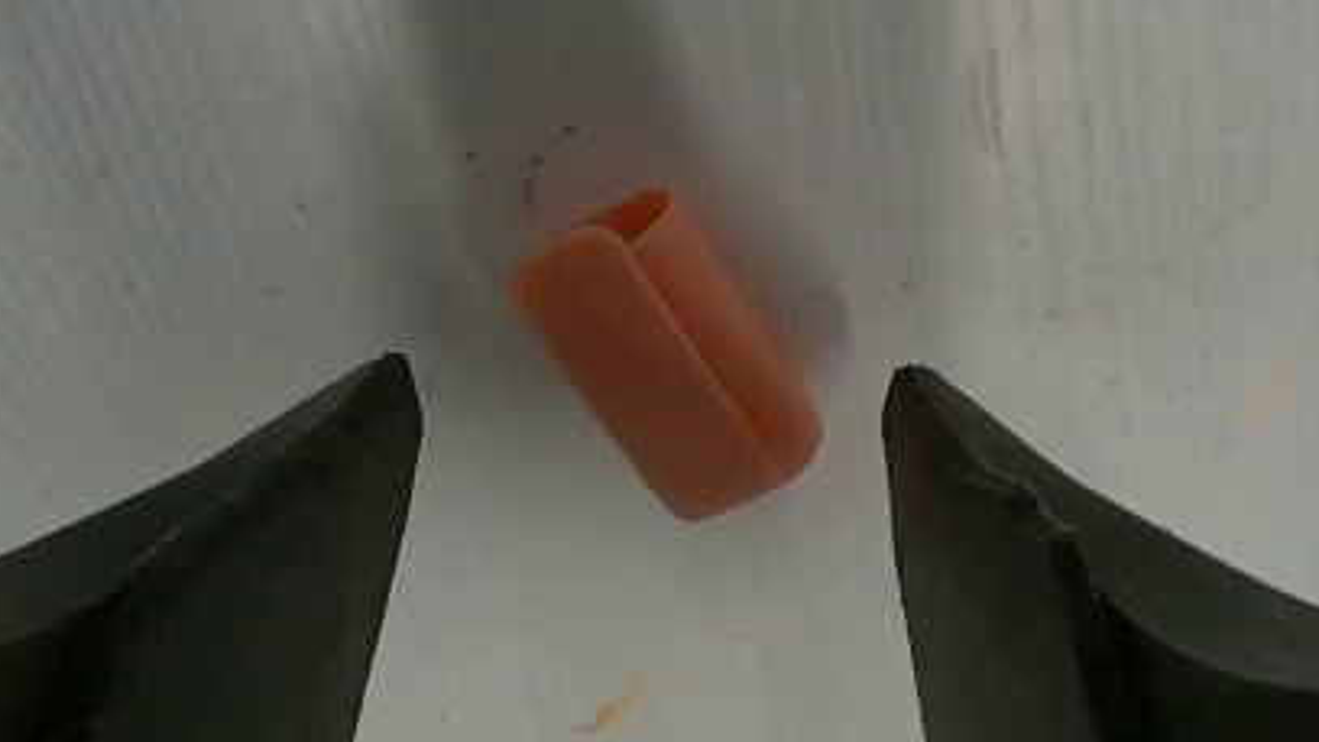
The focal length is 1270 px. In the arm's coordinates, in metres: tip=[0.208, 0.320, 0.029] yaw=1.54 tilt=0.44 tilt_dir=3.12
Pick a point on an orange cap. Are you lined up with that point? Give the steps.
Orange cap: at (688, 377)
Going straight down, the gripper lands at: (647, 390)
Error right in the image ≈ 0.004 m
Error up in the image ≈ 0.002 m
Image right, in the arm's axes = (cos(yaw), sin(yaw)) = (cos(1.54), sin(1.54)) = (0.031, 1.000)
Image up, in the arm's axes = (-sin(yaw), cos(yaw)) = (-1.000, 0.031)
Move = error right · image right + error up · image up = 0.004 · (0.031, 1.000) + 0.002 · (-1.000, 0.031) = (-0.002, 0.004) m
Goal = tip + move = (0.208, 0.320) + (-0.002, 0.004) = (0.206, 0.324) m
Distance to move = √((-0.002)² + 0.004²) = 0.004 m
Lined up (within 0.02 m)? 0.004 < 0.02, so yes
